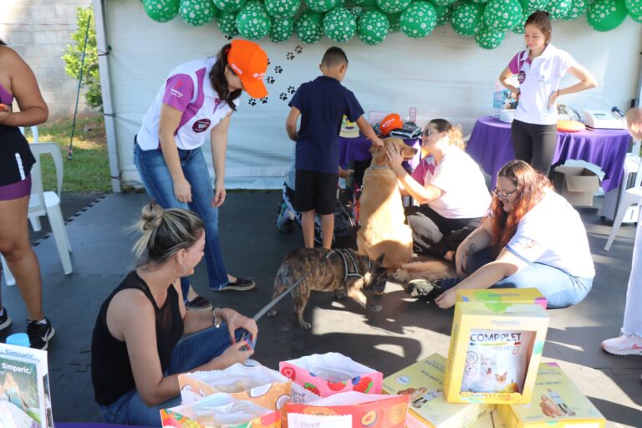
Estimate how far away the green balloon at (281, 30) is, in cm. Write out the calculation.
Edge pixels: (269, 30), (294, 30)
Real size ≈ 26.2 cm
Size in the image = 294 - 269 = 25 px
Focal length ≈ 500 px
Distance from the camera = focal length · real size / size in the image = 500 · 26.2 / 25 = 524.0 cm
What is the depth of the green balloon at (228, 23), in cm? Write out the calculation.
Edge pixels: (227, 11), (227, 36)
Real size ≈ 26.2 cm
Size in the image = 36 - 11 = 25 px
Distance from the camera = focal length · real size / size in the image = 500 · 26.2 / 25 = 524.0 cm
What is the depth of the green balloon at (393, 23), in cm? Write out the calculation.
Edge pixels: (392, 13), (392, 32)
Real size ≈ 21.5 cm
Size in the image = 32 - 13 = 19 px
Distance from the camera = focal length · real size / size in the image = 500 · 21.5 / 19 = 565.8 cm
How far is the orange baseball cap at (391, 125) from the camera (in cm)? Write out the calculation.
Edge pixels: (379, 129), (401, 118)
Real size ≈ 25.5 cm
Size in the image = √((401 - 379)² + (129 - 118)²) = 25 px
Distance from the camera = focal length · real size / size in the image = 500 · 25.5 / 25 = 510.0 cm
